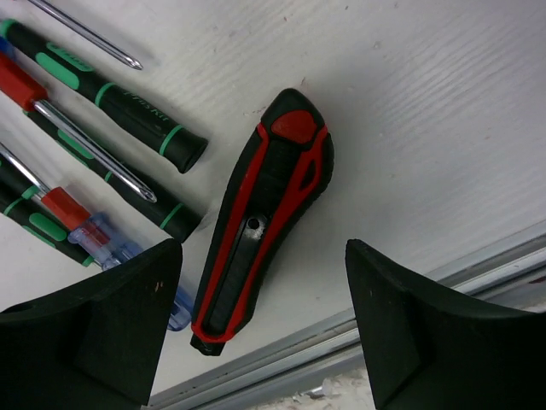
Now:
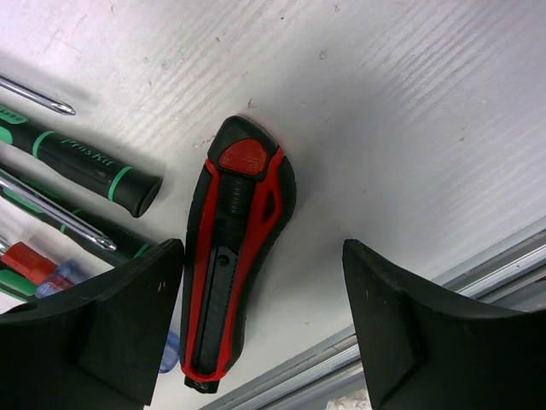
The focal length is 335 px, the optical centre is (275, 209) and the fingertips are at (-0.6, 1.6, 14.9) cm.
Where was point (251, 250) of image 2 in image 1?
[283, 215]
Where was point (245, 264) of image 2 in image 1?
[275, 228]
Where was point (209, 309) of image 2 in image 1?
[230, 271]
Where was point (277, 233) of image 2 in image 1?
[310, 202]
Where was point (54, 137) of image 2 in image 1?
[117, 89]
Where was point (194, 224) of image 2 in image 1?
[235, 184]
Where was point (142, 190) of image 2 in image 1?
[191, 148]
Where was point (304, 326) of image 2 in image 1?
[315, 300]
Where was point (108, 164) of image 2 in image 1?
[164, 120]
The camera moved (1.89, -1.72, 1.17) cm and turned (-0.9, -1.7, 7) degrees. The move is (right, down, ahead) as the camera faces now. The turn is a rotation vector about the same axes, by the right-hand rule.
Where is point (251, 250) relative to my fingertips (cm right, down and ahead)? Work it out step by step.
Match in image 1: (283, 215)
Lens distortion: small
Corrected for the turn = (283, 215) rotated by (0.9, 1.7, -7) degrees = (293, 208)
Disparity in x = 293 − 251 = 42 px
Pixels from centre = 293 − 275 = 18 px
Depth = (focal length × move right − pixels from centre × move ahead) ÷ disparity = (335 × 1.89 − 18 × 1.17) ÷ 42 = (633.15 − 21.06) ÷ 42 = 612.09 ÷ 42 = 14.6 cm
Right of the camera = (x − centre x) × depth ÷ focal length = (251 − 275) × 14.6 ÷ 335 = -1.0 cm
Down from the camera = (y − centre y) × depth ÷ focal length = (250 − 209) × 14.6 ÷ 335 = 1.8 cm
Offset = (right, down, depth) − fingertips = (-1.0, 1.8, 14.6) − (-0.6, 1.6, 14.9) = (-0.4, 0.2, -0.3) cm
Between the fingers? yes
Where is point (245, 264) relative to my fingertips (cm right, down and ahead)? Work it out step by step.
Match in image 1: (275, 228)
Lens distortion: small
Corrected for the turn = (275, 228) rotated by (0.9, 1.7, -7) degrees = (287, 222)
Disparity in x = 287 − 245 = 42 px
Pixels from centre = 287 − 275 = 12 px
Depth = (focal length × move right − pixels from centre × move ahead) ÷ disparity = (335 × 1.89 − 12 × 1.17) ÷ 42 = (633.15 − 14.04) ÷ 42 = 619.11 ÷ 42 = 14.7 cm
Right of the camera = (x − centre x) × depth ÷ focal length = (245 − 275) × 14.7 ÷ 335 = -1.3 cm
Down from the camera = (y − centre y) × depth ÷ focal length = (264 − 209) × 14.7 ÷ 335 = 2.4 cm
Offset = (right, down, depth) − fingertips = (-1.3, 2.4, 14.7) − (-0.6, 1.6, 14.9) = (-0.7, 0.8, -0.2) cm
Between the fingers? yes
